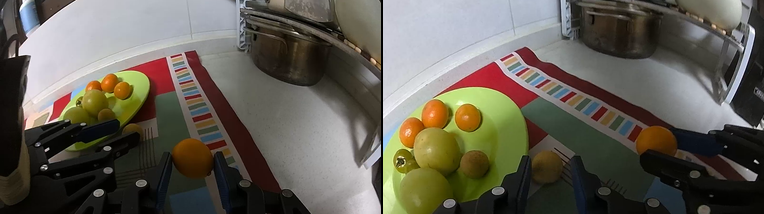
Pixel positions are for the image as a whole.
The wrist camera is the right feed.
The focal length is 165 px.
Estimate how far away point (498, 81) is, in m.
0.251
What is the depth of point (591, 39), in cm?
31.4
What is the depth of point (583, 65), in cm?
28.2
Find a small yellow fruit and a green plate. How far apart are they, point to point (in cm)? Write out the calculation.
Small yellow fruit: at (547, 166), depth ≈ 12.8 cm
Green plate: at (501, 108), depth ≈ 18.5 cm
Gap across the image ≈ 7.4 cm
Depth gap = 18.5 - 12.8 = 5.7 cm
Distance = √(gap across the image² + depth gap²) = √(7.4² + 5.7²) = 9.3 cm
